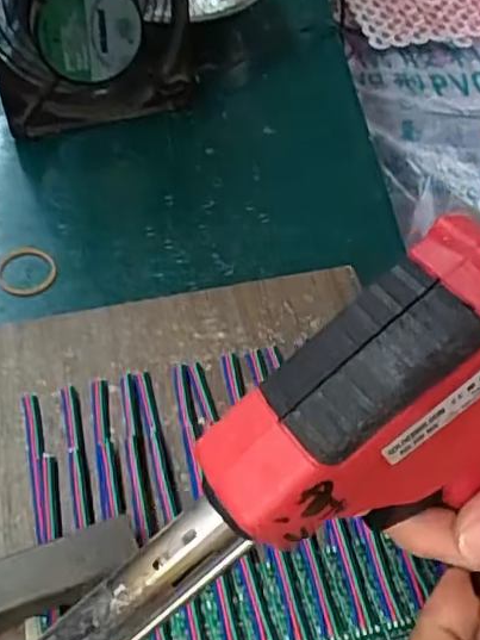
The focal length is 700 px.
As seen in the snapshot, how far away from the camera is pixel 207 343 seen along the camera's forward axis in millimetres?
322

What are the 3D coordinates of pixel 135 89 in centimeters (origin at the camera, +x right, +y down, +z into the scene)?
(-6.7, -14.4, 45.9)

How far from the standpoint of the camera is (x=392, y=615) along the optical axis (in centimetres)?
24.3

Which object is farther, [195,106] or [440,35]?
[440,35]

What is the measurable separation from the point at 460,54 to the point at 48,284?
93.2 centimetres

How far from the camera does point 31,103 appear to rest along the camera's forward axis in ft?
1.458

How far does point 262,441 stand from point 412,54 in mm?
1053

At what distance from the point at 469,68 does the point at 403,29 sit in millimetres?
118

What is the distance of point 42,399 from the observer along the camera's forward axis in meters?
0.299

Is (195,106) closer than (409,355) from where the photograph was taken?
No

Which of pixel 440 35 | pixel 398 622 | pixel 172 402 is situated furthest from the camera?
pixel 440 35

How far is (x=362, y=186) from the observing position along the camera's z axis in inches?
17.43

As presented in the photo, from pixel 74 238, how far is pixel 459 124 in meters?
0.719

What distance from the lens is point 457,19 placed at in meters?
1.146

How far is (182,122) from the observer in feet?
1.547

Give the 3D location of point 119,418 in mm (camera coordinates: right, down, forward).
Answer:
(-51, 42, 294)

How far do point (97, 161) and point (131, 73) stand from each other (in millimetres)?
57

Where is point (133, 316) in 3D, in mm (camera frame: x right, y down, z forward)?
(-50, -1, 327)

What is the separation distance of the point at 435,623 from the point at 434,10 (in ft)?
3.743

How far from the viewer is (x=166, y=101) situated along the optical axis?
1.551 feet

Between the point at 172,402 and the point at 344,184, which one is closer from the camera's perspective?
the point at 172,402

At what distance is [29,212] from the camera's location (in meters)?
0.415

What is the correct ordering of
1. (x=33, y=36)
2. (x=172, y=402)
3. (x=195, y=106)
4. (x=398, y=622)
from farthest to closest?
(x=195, y=106)
(x=33, y=36)
(x=172, y=402)
(x=398, y=622)
